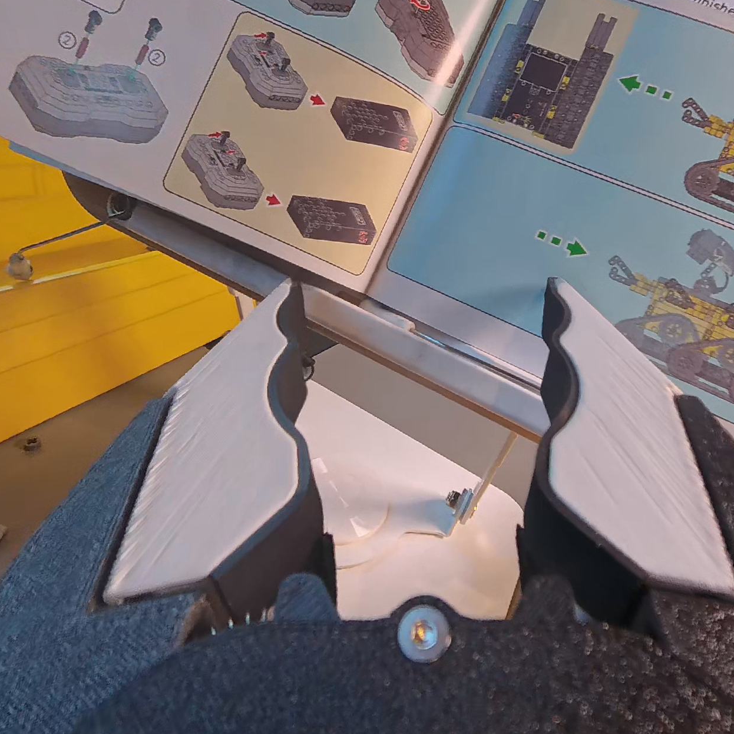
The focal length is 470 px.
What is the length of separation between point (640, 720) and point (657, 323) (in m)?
0.114

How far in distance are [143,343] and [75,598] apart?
298 millimetres

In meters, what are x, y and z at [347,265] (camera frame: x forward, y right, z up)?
(0.161, -0.006, 0.036)

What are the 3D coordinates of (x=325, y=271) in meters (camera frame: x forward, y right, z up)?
(0.162, -0.013, 0.034)

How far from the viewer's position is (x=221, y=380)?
0.098 metres

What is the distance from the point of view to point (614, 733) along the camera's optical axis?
45 mm

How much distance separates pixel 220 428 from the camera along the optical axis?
0.287ft

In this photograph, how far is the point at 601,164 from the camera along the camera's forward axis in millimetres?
135

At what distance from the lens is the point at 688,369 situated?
128 millimetres

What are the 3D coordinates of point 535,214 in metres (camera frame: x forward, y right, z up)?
(0.141, 0.054, 0.049)

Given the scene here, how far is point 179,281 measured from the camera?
33.0cm

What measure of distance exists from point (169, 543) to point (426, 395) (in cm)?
34.8

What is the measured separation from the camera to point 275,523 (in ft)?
0.235

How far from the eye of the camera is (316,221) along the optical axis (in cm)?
15.8

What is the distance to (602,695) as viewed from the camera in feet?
0.156
